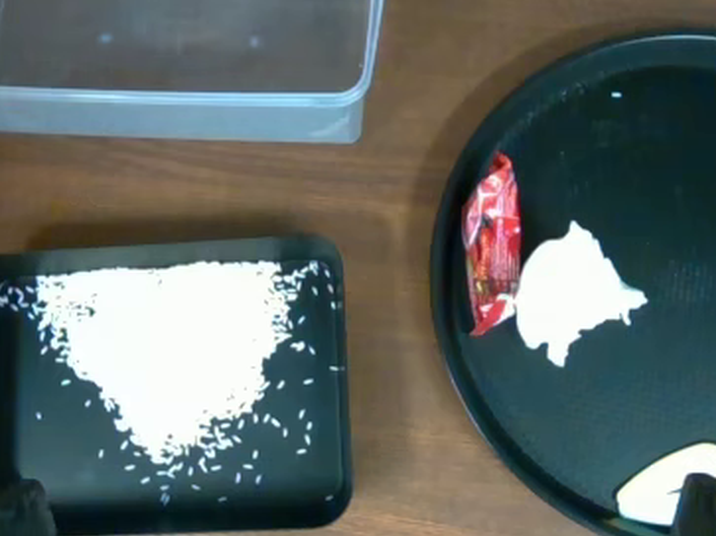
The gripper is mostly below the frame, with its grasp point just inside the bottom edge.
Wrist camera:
<question>Determine the axial distance between the fingertips and the red snack wrapper.</question>
<answer>approx. 32.9 cm</answer>
<question>Measured only along the gripper's pointing direction, how far away from the fingertips is the black tray at (x=18, y=428)?</question>
<answer>approx. 28.2 cm</answer>
<question>Which way, and how far, should the hand shift sideways to be centered on the black tray at (x=18, y=428)?</question>
<answer>left: 24.4 cm</answer>
<question>How far left or right of the fingertips is the red snack wrapper?</question>
<answer>right: 8.1 cm</answer>
